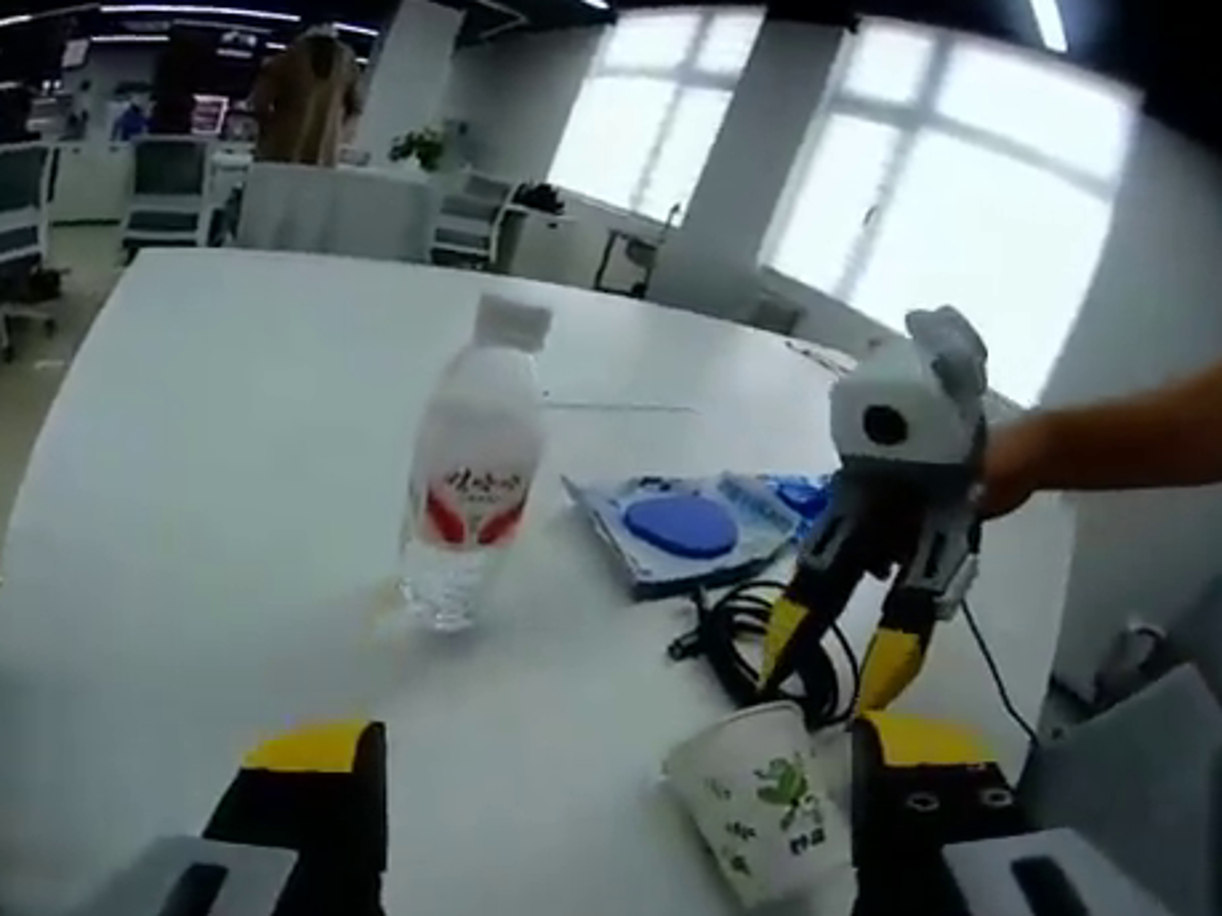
1. If a tracker's offset is estimated x minus true x (rightward positive), and it put the estimate on the paper cup when the truth was the matt white cap near (507,323), is the offset positive or negative?
positive
2. If this photo were rotated a quarter turn clockwise, would the matt white cap near (507,323) end up above or below the paper cup?
above
